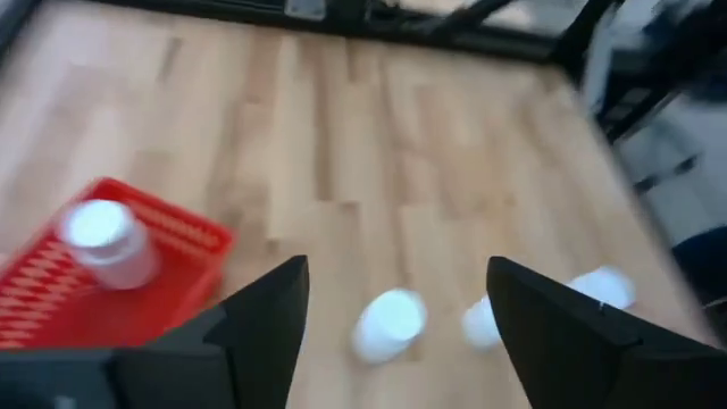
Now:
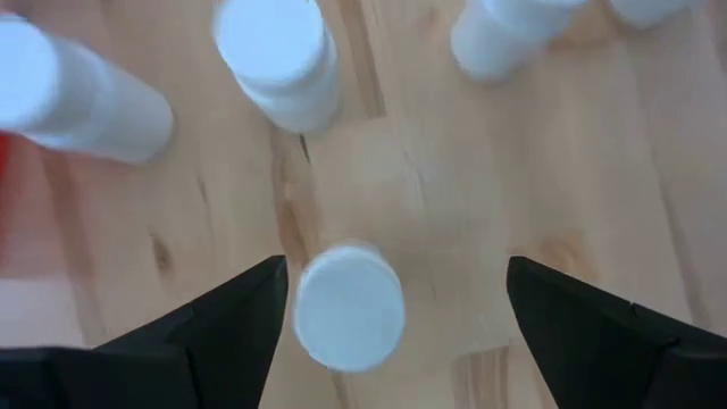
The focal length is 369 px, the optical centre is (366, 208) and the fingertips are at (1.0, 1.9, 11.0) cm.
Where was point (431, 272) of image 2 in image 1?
out of view
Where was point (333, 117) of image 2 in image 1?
[391, 359]
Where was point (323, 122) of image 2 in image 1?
[385, 360]
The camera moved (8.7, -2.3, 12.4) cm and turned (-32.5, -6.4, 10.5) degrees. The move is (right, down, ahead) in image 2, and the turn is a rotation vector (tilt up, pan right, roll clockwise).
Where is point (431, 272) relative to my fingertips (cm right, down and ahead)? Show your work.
Same point in image 1: out of view, so can't triangulate
Estimated depth ≈ 18.9 cm
Right of the camera = (x − centre x) × depth / focal length = (431 − 366) × 18.9 / 369 = 3.3 cm
Down from the camera = (y − centre y) × depth / focal length = (272 − 208) × 18.9 / 369 = 3.3 cm
From the fingertips = (right, down, depth) − fingertips = (3.3, 3.3, 18.9) − (1.0, 1.9, 11.0) = (2.3, 1.4, 7.9) cm
If I closed now, would that point be between the fingertips? no
